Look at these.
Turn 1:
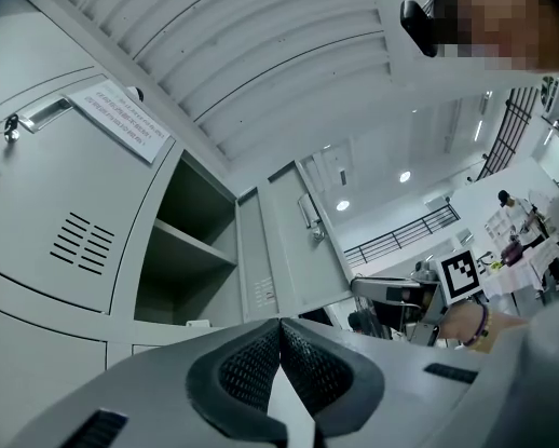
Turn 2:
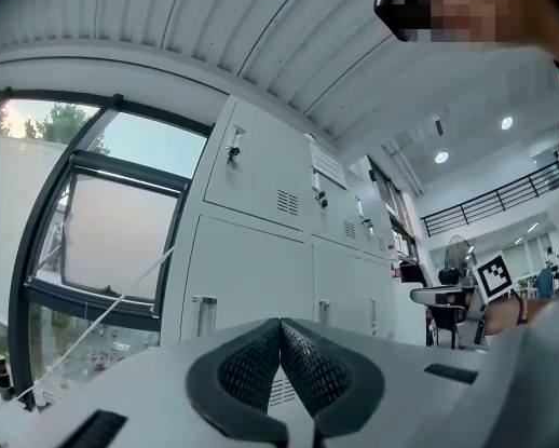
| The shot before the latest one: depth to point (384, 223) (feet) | 18.7 |
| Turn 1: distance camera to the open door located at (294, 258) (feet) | 1.2 |
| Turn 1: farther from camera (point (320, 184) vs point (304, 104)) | point (320, 184) |
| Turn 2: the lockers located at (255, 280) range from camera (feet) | 1.0 |
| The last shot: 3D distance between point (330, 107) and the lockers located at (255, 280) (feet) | 6.0 |
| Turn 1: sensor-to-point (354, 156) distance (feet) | 14.1 |
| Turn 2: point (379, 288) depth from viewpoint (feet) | 1.9 |
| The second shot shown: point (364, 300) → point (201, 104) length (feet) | 5.6 |
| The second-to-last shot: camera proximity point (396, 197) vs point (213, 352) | point (213, 352) |
